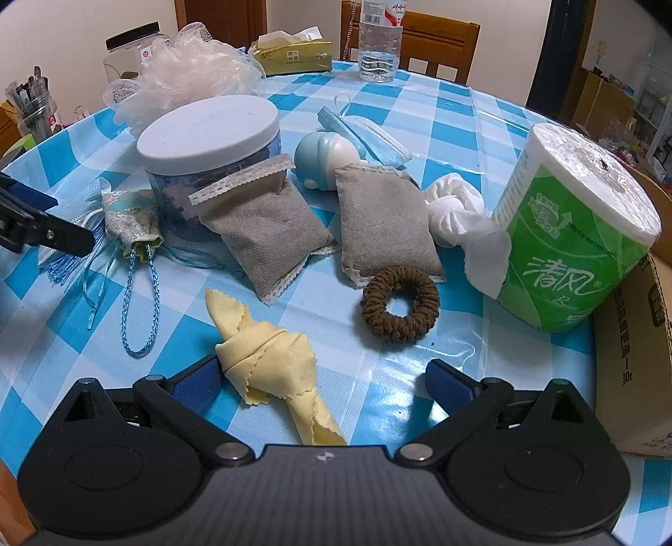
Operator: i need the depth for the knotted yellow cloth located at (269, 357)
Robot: 131 mm from the camera.
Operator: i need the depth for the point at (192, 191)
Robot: 168 mm from the camera.
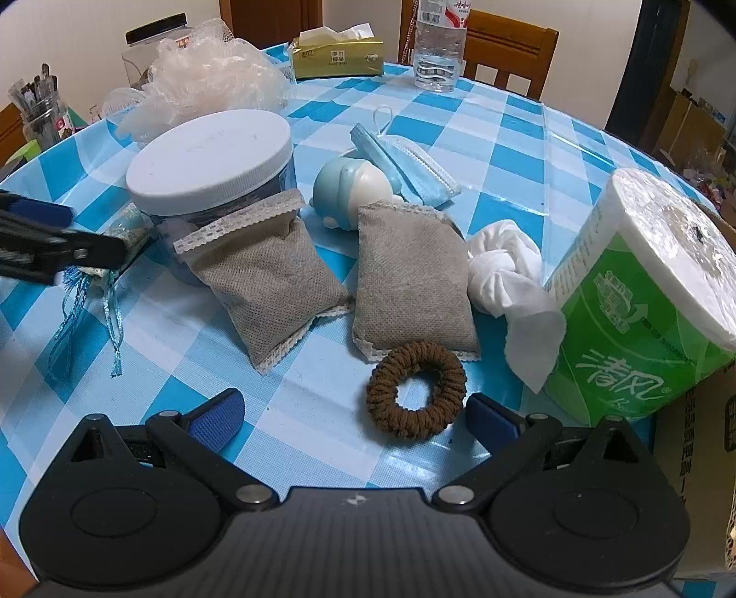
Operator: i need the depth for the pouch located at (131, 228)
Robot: 185 mm from the camera.
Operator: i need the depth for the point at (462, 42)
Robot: 326 mm from the camera.
